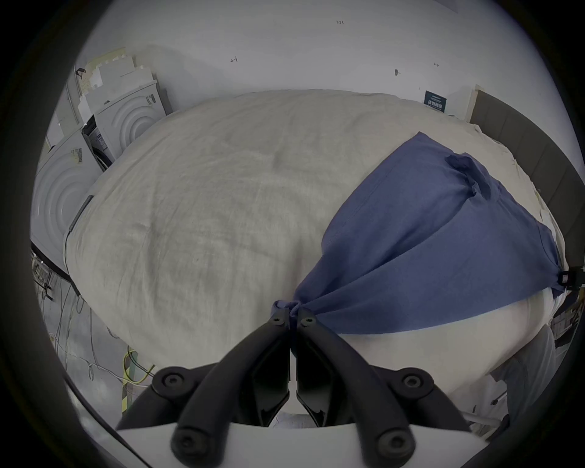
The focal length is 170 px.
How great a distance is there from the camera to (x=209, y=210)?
7.64 inches

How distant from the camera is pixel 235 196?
203mm

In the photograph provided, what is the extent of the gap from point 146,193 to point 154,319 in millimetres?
243

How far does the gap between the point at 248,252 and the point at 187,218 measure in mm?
102

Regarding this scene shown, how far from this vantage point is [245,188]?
210 mm

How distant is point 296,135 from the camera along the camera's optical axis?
0.291 metres

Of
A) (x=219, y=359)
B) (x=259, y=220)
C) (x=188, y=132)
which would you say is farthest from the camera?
(x=188, y=132)

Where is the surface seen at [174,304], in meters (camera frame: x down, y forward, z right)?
(0.066, 0.130, -0.113)

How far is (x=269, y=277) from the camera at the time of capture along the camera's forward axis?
0.143 m

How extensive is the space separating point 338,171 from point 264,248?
147 mm

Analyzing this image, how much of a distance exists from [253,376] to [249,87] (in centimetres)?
128.5

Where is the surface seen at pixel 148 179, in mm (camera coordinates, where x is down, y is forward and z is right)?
(-118, 273, -310)

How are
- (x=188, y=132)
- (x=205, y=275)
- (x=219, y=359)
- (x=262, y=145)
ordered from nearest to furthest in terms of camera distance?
1. (x=219, y=359)
2. (x=205, y=275)
3. (x=262, y=145)
4. (x=188, y=132)

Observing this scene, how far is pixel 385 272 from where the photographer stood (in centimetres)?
12.4

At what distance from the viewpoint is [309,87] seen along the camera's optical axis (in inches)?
31.10

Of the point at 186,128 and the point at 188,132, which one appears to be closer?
the point at 188,132

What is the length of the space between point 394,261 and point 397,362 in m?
0.086

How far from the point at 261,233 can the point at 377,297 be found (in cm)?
12.1

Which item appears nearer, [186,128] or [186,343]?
[186,343]

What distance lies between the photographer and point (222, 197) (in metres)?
0.205

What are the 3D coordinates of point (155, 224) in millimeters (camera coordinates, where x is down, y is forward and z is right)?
(-15, 192, -194)

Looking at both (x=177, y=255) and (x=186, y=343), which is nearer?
(x=186, y=343)

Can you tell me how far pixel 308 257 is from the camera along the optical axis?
152mm
